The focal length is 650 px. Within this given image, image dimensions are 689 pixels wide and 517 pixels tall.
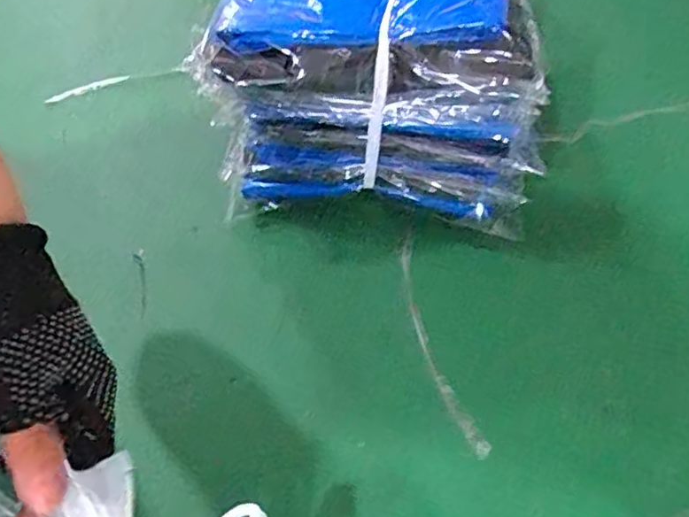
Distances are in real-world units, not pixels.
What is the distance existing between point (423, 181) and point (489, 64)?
0.12 metres

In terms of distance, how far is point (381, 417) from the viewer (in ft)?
1.72

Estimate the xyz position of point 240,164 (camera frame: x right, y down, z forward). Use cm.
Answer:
(-9.7, -8.8, 59.2)

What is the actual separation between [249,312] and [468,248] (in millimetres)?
208

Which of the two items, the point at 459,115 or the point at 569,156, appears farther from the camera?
the point at 569,156

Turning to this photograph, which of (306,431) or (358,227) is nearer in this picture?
(306,431)

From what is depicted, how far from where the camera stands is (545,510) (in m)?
0.48

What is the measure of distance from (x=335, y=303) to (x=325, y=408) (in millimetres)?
95

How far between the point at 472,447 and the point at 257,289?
0.728ft

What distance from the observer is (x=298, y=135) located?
1.836 feet

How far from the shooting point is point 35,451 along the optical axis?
0.863 ft

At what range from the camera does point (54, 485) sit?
0.865 ft

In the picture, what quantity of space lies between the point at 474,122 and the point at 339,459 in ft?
0.93

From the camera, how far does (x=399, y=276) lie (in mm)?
589

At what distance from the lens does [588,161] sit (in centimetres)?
65.6

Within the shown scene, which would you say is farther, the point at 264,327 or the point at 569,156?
the point at 569,156

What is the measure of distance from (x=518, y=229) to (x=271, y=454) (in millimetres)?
292

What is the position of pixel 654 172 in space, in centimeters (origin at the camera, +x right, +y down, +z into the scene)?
(30.3, -8.7, 65.6)

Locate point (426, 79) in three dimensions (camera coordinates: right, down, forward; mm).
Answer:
(65, -142, 506)

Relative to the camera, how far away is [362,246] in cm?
60.2

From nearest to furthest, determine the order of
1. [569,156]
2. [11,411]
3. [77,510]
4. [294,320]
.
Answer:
[11,411], [77,510], [294,320], [569,156]

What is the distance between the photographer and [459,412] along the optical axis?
0.52 m

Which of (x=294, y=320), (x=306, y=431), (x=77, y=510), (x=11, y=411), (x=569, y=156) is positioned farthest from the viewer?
(x=569, y=156)
